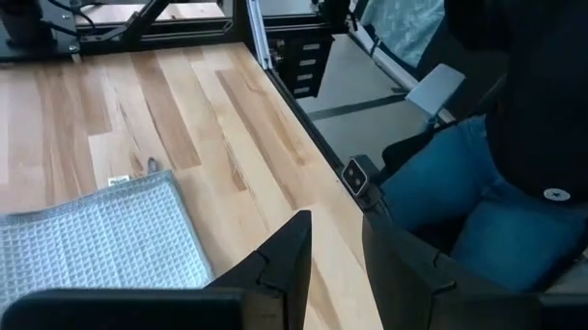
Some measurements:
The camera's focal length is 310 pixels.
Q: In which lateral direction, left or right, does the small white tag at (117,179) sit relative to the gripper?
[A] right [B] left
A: B
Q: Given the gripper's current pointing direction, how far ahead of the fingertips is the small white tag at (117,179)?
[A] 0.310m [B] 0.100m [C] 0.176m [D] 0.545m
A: A
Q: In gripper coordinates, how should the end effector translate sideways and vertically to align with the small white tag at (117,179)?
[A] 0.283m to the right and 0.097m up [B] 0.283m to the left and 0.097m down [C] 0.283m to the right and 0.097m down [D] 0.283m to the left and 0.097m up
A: B
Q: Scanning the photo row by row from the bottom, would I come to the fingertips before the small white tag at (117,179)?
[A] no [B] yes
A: B
